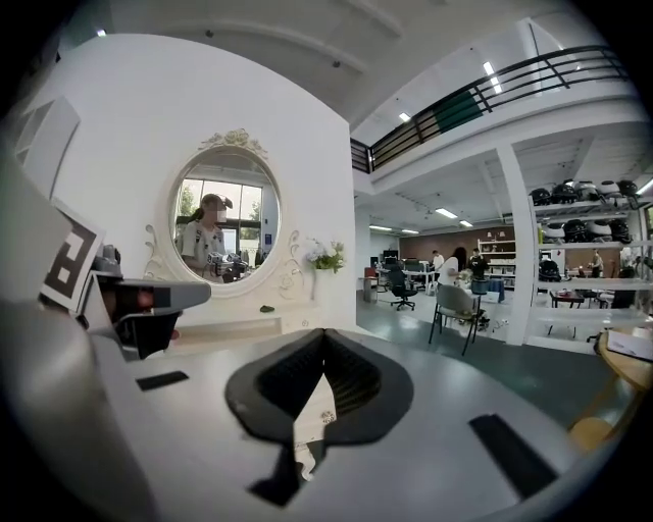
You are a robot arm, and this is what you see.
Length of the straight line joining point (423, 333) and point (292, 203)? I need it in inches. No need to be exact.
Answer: 95 in.
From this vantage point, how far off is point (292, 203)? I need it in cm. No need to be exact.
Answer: 66 cm.
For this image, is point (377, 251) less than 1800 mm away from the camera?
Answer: Nope.
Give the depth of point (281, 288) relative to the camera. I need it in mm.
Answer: 634 mm.
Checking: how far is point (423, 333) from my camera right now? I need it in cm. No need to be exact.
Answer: 188 cm.
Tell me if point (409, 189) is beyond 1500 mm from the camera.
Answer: Yep.
